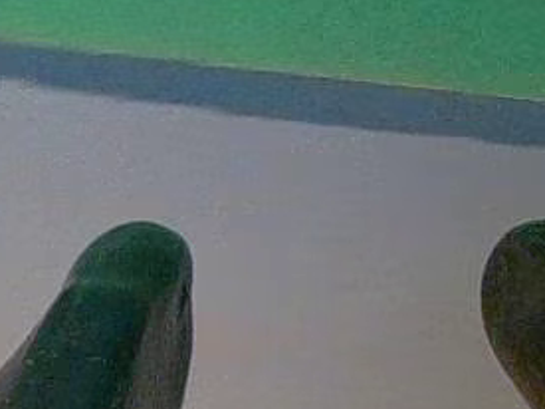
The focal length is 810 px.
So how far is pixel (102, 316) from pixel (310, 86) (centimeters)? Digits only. 26.1
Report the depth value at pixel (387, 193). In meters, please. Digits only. 0.363
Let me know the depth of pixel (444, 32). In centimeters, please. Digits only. 29.2
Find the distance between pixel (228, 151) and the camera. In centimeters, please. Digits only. 36.0
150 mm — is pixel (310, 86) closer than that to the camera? no
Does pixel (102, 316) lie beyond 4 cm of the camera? yes
